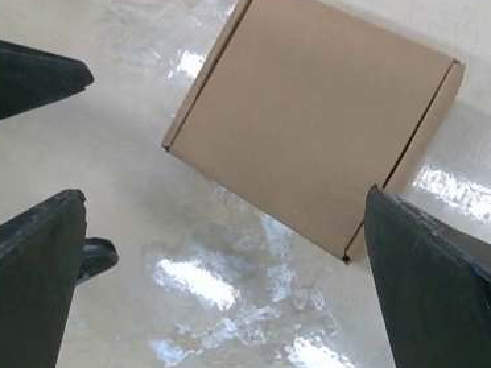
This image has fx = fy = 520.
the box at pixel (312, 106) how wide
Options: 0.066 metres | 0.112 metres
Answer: 0.112 metres
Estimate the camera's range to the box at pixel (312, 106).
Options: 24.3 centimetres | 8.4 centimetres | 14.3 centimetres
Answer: 24.3 centimetres
